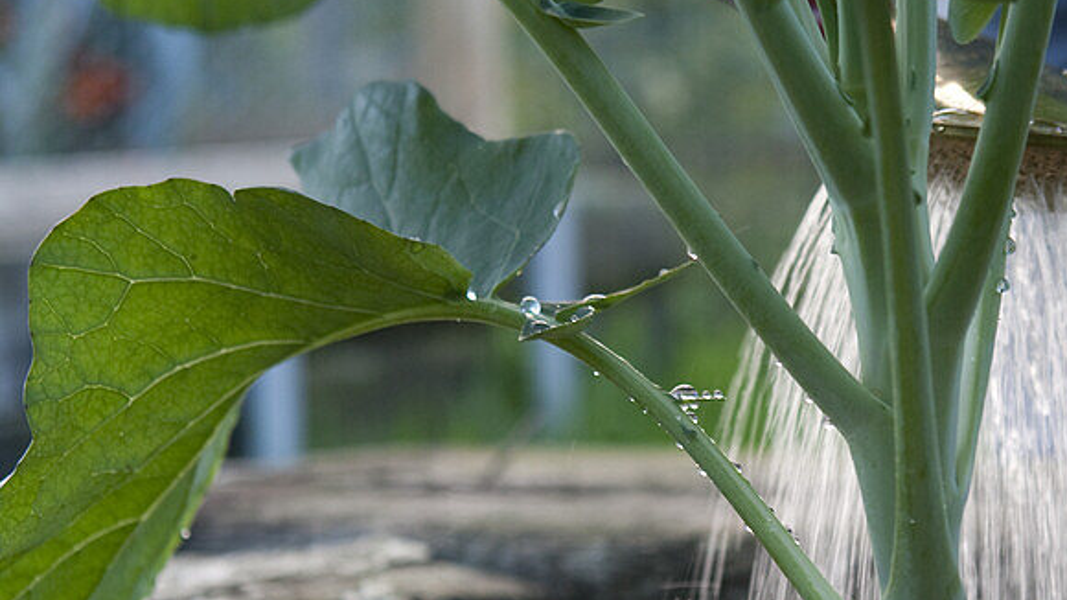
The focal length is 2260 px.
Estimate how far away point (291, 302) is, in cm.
74.3
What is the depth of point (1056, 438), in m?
0.900
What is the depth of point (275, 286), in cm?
74.0
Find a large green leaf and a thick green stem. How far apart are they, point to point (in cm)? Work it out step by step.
Large green leaf: pixel (442, 179), depth ≈ 81.0 cm
Thick green stem: pixel (1025, 23), depth ≈ 64.4 cm
Gap across the image ≈ 18.5 cm
Depth gap = 81.0 − 64.4 = 16.6 cm
Distance = √(gap across the image² + depth gap²) = √(18.5² + 16.6²) = 24.9 cm
